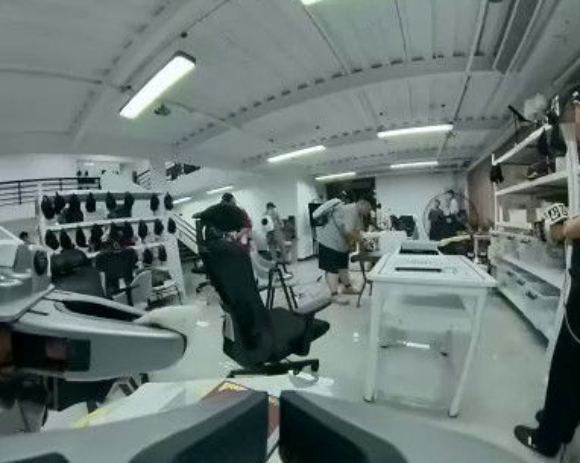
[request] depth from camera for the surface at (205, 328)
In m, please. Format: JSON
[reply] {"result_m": 2.314}
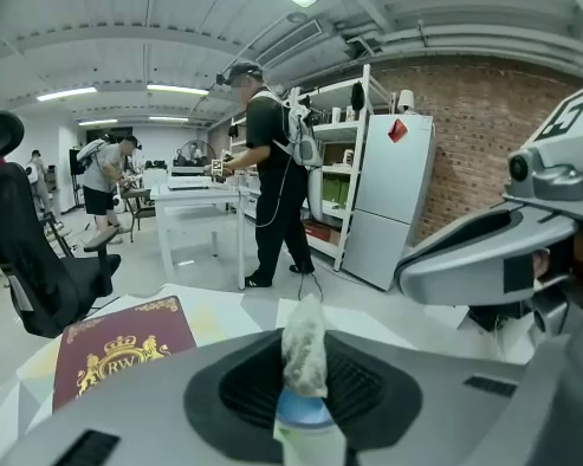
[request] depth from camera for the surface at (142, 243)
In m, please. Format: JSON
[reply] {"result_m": 1.925}
